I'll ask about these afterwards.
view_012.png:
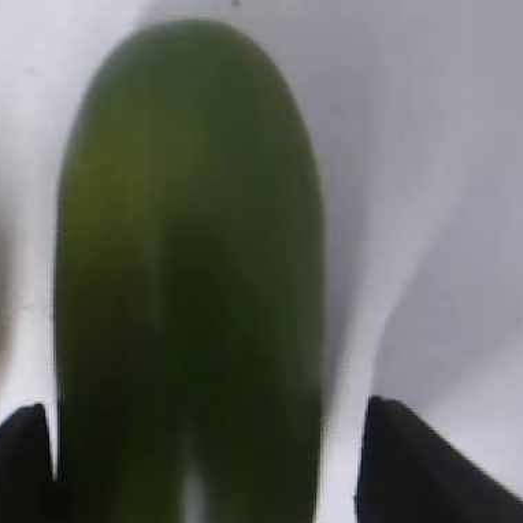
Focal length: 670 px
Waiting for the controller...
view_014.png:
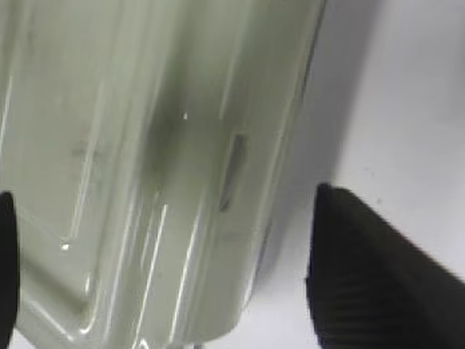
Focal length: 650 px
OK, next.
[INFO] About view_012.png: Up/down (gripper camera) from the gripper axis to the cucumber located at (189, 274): Up
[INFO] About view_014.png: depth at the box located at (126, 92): 0.16 m
